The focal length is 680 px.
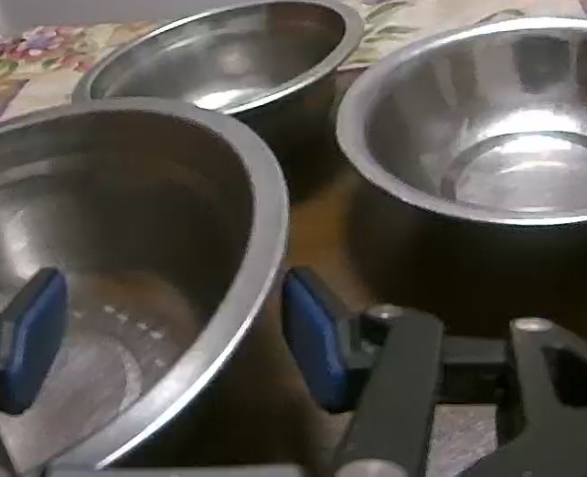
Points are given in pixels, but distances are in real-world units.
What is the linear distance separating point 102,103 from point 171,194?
1.48 inches

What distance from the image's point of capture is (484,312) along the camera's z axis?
0.194m

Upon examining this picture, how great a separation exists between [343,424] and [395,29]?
3.214 feet

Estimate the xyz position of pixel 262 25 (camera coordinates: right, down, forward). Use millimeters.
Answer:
(-14, -103, 315)

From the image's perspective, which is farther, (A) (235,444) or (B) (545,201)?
(B) (545,201)

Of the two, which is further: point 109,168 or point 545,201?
point 545,201

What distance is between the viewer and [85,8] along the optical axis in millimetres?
2144

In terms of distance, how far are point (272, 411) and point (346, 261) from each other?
63 mm

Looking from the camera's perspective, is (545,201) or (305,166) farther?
(305,166)

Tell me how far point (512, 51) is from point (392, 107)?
5.2 centimetres

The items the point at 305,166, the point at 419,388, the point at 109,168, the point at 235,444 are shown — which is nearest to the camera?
the point at 419,388

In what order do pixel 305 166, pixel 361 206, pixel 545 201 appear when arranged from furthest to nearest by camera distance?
pixel 305 166 → pixel 361 206 → pixel 545 201

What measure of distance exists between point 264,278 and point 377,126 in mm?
118

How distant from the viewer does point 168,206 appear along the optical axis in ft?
0.620

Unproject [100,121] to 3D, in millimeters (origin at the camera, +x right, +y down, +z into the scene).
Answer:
(-58, -35, 195)

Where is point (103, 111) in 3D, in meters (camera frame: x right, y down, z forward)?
(-0.056, -0.038, 0.193)

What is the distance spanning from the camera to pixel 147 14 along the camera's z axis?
2.123 m

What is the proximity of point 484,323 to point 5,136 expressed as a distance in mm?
159

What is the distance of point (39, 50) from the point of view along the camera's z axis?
128.0 centimetres

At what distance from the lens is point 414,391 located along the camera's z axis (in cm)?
8.0

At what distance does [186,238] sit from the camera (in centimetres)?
18.6

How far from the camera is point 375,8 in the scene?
114.8 centimetres

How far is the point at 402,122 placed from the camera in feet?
0.788
